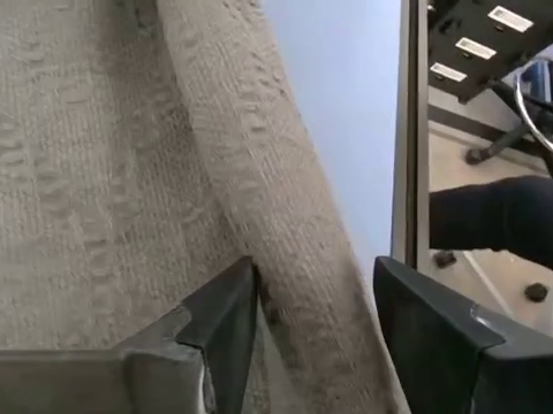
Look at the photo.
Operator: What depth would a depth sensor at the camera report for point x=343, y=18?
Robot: Roughly 0.192 m.
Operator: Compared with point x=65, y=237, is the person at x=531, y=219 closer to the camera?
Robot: No.
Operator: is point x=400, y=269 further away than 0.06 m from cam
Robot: Yes.
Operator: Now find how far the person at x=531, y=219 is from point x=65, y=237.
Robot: Roughly 0.660 m.
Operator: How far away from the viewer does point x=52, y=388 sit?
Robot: Roughly 0.036 m.
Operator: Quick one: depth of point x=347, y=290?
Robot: Roughly 0.106 m.
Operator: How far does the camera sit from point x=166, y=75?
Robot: Roughly 0.134 m.
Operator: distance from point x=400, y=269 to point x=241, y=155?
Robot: Roughly 0.054 m.
